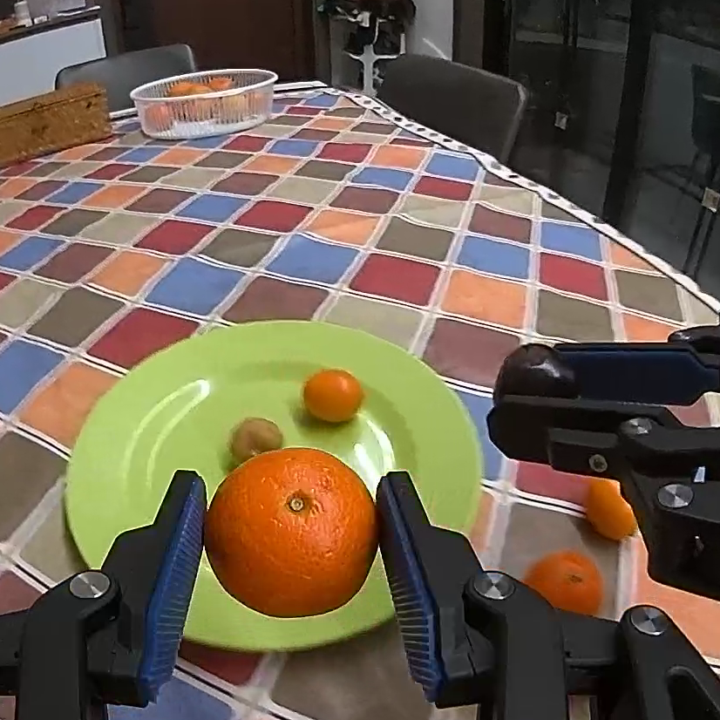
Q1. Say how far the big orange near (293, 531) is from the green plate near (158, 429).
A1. Around 8.6in.

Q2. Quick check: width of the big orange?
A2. Probably around 1.5in.

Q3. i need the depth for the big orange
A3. It's roughly 4.1in from the lens.

